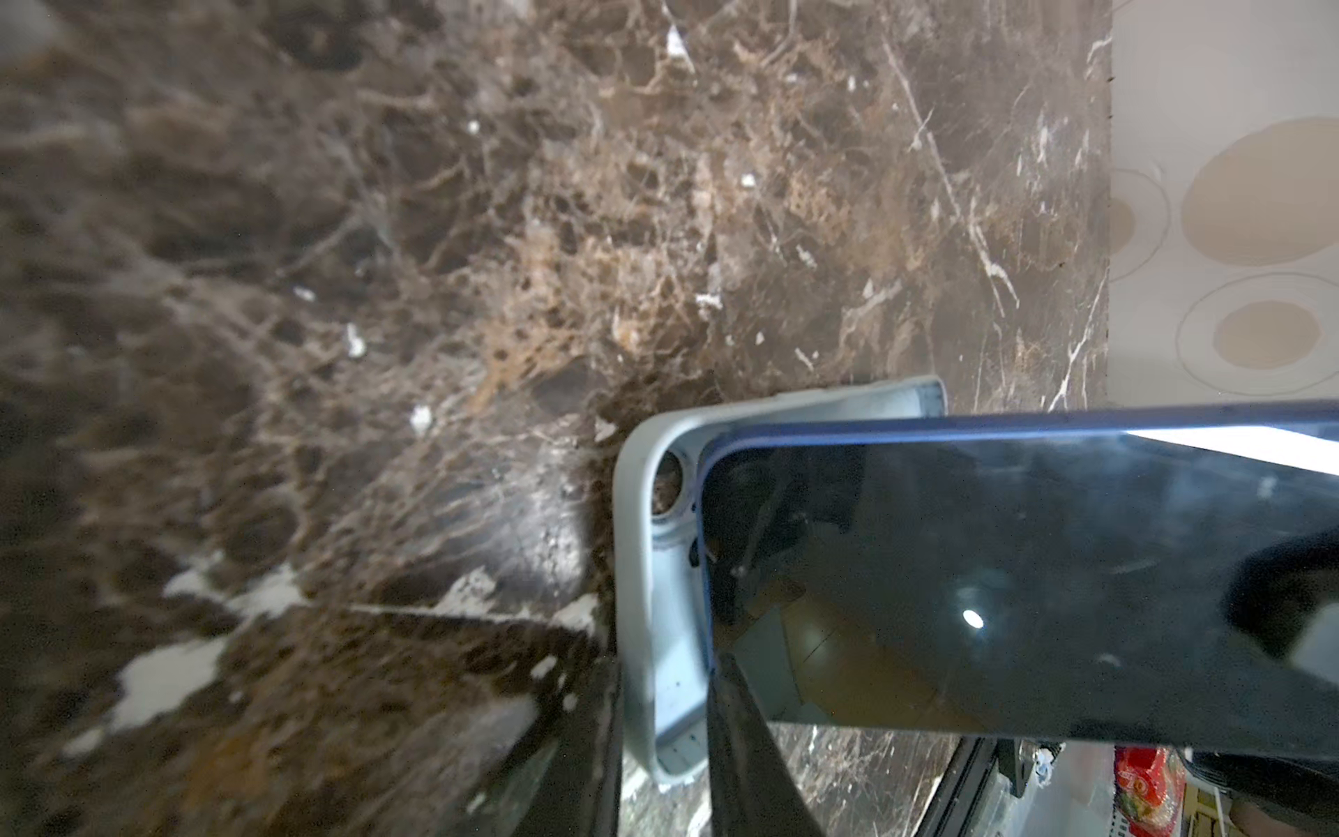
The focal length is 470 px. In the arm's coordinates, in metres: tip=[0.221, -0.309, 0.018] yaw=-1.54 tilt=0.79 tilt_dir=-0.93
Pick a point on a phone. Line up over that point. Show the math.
Phone: at (1076, 573)
Going straight down, the gripper lands at: (658, 688)
Gap right in the picture ≈ 0.053 m
Gap up in the picture ≈ 0.024 m
Picture right, in the arm's axes = (cos(yaw), sin(yaw)) = (cos(-1.54), sin(-1.54)) = (0.031, -1.000)
Picture up, in the arm's axes = (-sin(yaw), cos(yaw)) = (1.000, 0.031)
Move = gap right × picture right + gap up × picture up = 0.053 × (0.031, -1.000) + 0.024 × (1.000, 0.031) = (0.026, -0.052) m
New position = tip + move = (0.221, -0.309) + (0.026, -0.052) = (0.247, -0.361) m
Distance to move = √(0.026² + (-0.052)²) = 0.058 m
Already lined up (within 0.02 m)? 0.058 ≥ 0.02, so no
